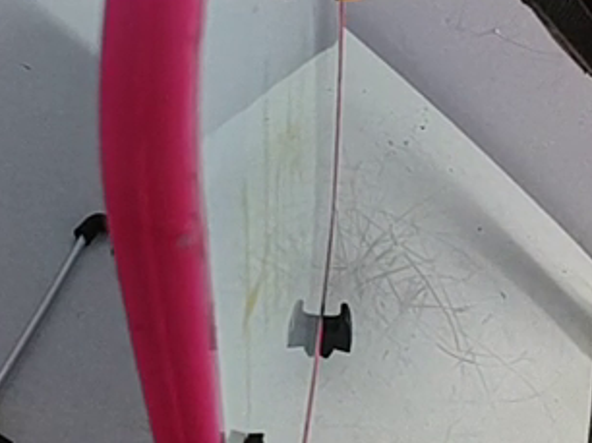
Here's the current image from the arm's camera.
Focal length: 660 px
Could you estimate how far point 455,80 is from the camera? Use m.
0.781 meters

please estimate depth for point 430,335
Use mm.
482 millimeters

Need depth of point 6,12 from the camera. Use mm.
437 millimeters

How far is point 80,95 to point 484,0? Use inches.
20.0 inches

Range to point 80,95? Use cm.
42.7 centimeters

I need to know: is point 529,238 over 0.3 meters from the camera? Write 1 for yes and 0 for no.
1

